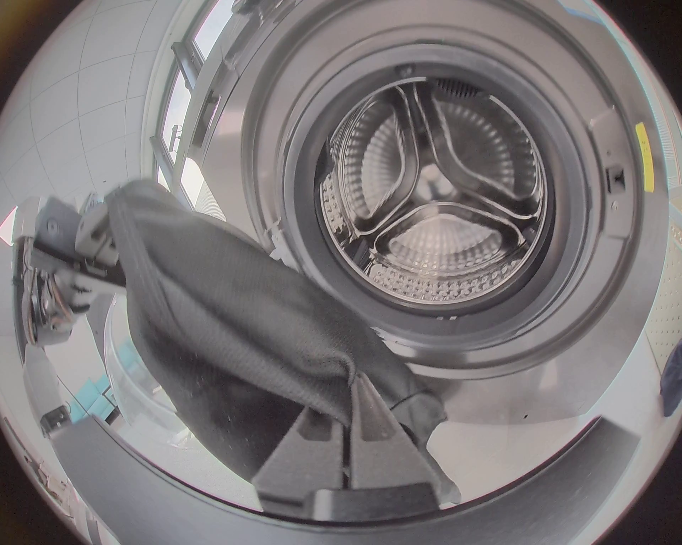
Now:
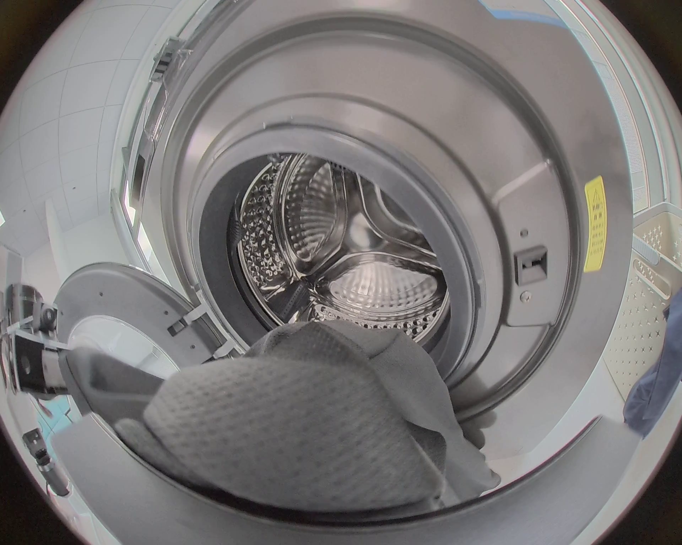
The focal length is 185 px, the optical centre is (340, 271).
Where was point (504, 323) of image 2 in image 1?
[602, 231]
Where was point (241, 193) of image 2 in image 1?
[336, 124]
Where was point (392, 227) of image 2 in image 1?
[462, 177]
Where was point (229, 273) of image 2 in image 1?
[313, 213]
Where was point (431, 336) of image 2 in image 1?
[529, 266]
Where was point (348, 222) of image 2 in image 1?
[418, 173]
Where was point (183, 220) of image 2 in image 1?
[269, 151]
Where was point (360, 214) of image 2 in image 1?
[431, 165]
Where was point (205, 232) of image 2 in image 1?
[303, 157]
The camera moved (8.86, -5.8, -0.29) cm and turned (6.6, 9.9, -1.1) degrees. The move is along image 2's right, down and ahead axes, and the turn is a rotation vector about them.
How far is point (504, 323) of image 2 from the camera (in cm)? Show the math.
Match in image 1: (602, 231)
Lens distortion: too large to triangulate
Depth ≈ 10.2 cm
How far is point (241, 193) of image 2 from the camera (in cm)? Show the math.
Match in image 1: (336, 124)
Lens distortion: too large to triangulate
Depth ≈ 19.2 cm
